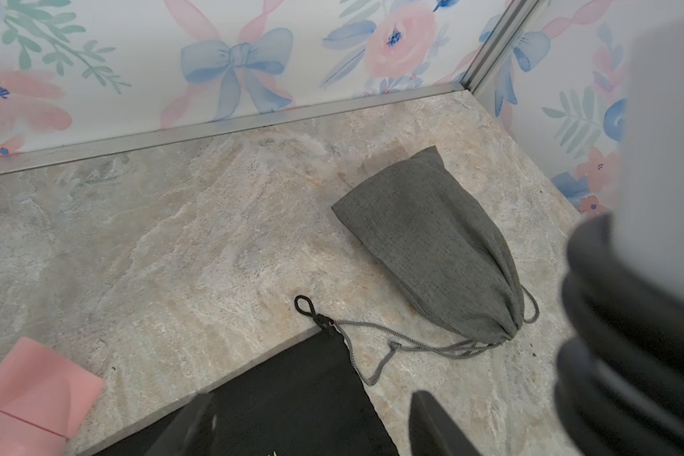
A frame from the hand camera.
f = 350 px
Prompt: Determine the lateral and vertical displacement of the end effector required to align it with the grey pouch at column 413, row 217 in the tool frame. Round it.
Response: Right: 11 cm, down: 9 cm.

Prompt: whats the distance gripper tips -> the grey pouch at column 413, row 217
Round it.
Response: 31 cm.

